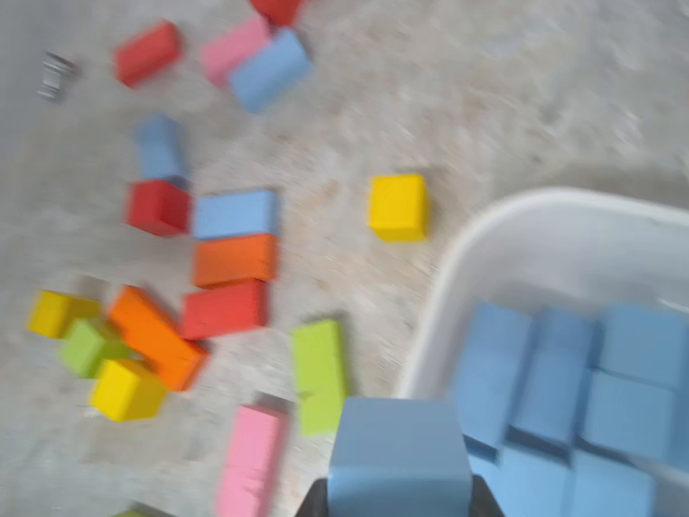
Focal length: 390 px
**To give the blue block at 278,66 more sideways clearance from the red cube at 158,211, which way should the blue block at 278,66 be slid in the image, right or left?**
Right

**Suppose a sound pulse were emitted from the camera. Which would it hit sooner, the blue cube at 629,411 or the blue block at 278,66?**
The blue cube

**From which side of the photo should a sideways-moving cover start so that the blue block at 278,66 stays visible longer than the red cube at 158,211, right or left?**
Left

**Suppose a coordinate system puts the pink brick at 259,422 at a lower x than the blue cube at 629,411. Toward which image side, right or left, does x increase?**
Right

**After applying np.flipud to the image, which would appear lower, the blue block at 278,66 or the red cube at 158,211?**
The blue block

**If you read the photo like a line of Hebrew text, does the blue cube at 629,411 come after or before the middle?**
Before

